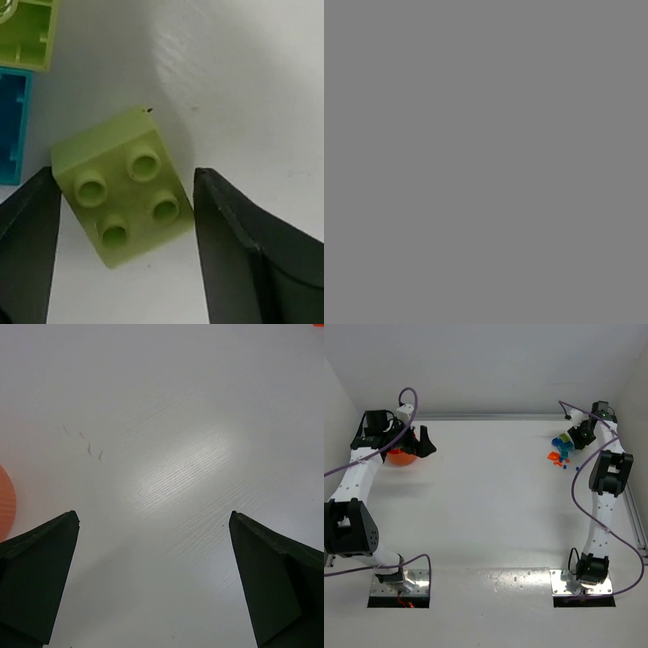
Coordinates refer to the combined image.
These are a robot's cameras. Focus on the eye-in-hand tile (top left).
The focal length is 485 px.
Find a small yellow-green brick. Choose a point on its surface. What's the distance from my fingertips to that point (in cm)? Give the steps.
Where the fingertips would meet: pixel (125, 181), depth ~ 14.9 cm
Small yellow-green brick: pixel (123, 194), depth ~ 13.6 cm
Forward = object depth - fingertip depth = 13.6 - 14.9 = -1.3 cm
Right of the fingertips ~ 0.0 cm
Down from the fingertips ~ 0.2 cm
Total distance = sqrt(forward**2 + right**2 + down**2) = sqrt((-1.3)**2 + 0.0**2 + 0.2**2) = 1.3 cm
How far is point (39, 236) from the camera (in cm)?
11.6
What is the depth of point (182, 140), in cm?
15.4
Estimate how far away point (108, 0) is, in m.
0.13
